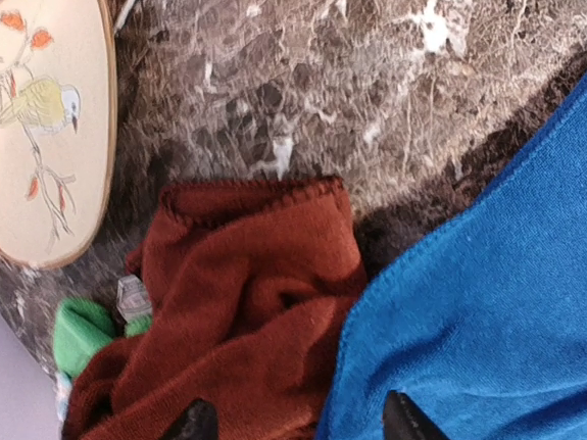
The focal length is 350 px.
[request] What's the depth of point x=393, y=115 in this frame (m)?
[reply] 0.141 metres.
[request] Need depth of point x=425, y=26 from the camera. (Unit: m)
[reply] 0.128 metres.
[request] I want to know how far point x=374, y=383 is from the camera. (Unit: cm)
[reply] 13.6 centimetres.
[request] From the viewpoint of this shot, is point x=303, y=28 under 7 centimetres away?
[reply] No.
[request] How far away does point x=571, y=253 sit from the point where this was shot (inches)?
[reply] 5.1 inches.
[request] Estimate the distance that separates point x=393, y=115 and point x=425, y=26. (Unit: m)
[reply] 0.044 metres.
